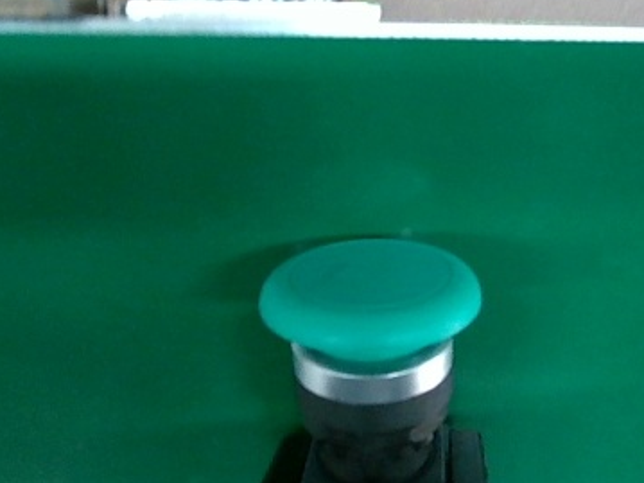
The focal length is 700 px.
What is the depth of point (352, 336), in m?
0.114
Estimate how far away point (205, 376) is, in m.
0.147
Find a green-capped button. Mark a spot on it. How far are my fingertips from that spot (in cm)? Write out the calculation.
Where the fingertips would meet: at (381, 473), depth ≈ 16.4 cm
Green-capped button: at (366, 300), depth ≈ 12.1 cm
Forward = object depth − fingertip depth = 12.1 − 16.4 = -4.3 cm
Right of the fingertips ≈ 0.0 cm
Down from the fingertips ≈ -4.7 cm
Straight-line distance = √(forward² + right² + down²) = √((-4.3)² + 0.0² + (-4.7)²) = 6.4 cm
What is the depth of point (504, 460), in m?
0.163
